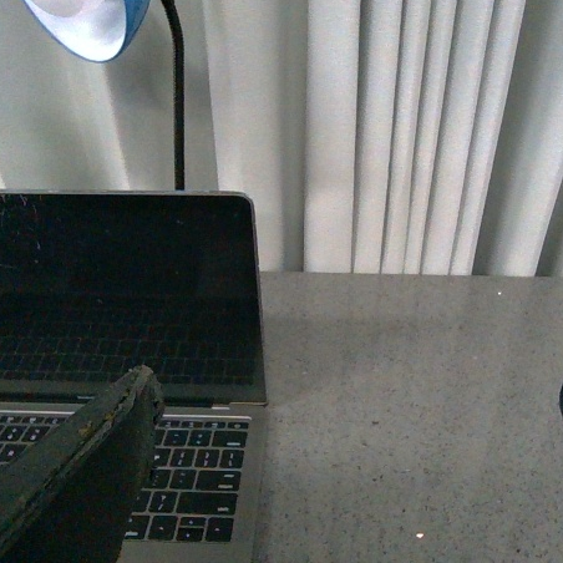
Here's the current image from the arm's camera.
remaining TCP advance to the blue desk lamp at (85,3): 31.7 centimetres
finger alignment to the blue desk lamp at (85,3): Left 16.7 centimetres; up 5.9 centimetres
